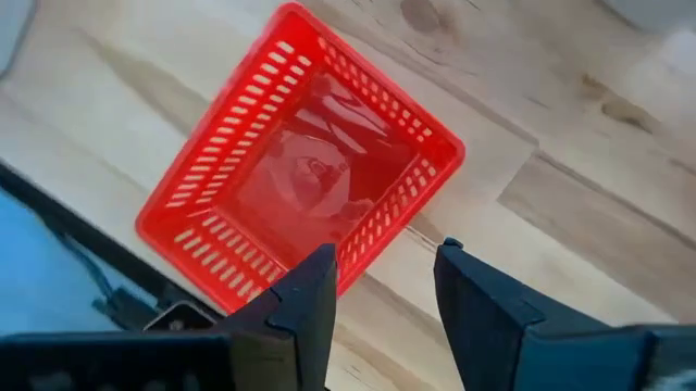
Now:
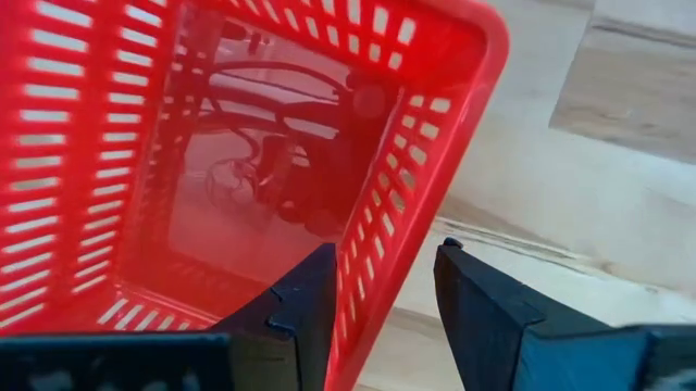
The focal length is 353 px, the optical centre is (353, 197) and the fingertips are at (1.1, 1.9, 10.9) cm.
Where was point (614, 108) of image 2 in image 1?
[536, 203]
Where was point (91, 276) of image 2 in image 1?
[206, 197]
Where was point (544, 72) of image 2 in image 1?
[502, 170]
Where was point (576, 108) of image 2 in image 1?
[514, 196]
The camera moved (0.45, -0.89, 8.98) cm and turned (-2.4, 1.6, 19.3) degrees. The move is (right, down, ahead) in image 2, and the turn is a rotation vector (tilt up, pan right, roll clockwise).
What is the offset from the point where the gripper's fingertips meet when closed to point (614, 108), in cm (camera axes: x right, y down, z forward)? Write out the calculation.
In image 1: (536, 203)
Lens distortion: small
Corrected for the turn = (536, 203) rotated by (2.4, -1.6, -19.3) degrees = (514, 130)
Disparity in x = 514 - 614 = -100 px
Pixels from centre = 514 - 353 = 161 px
Depth = (focal length * move right - pixels from centre * move ahead) / disparity = (353 * 0.45 - 161 * 8.98) / (-100) = (158.85 - 1445.78) / (-100) = -1286.93 / (-100) = 12.9 cm
Right of the camera ~ 9.7 cm
Down from the camera ~ -3.3 cm
Offset = (right, down, depth) - fingertips = (9.7, -3.3, 12.9) - (1.1, 1.9, 10.9) = (8.6, -5.2, 2.0) cm
Would closing now pinch that exact spot? no
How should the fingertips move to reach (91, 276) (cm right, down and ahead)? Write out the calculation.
In image 1: (206, 197)
Lens distortion: small
Corrected for the turn = (206, 197) rotated by (2.4, -1.6, -19.3) degrees = (201, 233)
Disparity in x = 201 - 91 = 110 px
Pixels from centre = 201 - 353 = -152 px
Depth = (focal length * move right - pixels from centre * move ahead) / disparity = (353 * 0.45 - (-152) * 8.98) / 110 = (158.85 - (-1364.96)) / 110 = 1523.81 / 110 = 13.9 cm
Right of the camera ~ -10.5 cm
Down from the camera ~ 3.1 cm
Offset = (right, down, depth) - fingertips = (-10.5, 3.1, 13.9) - (1.1, 1.9, 10.9) = (-11.6, 1.2, 3.0) cm
Would closing now pinch that exact spot? no
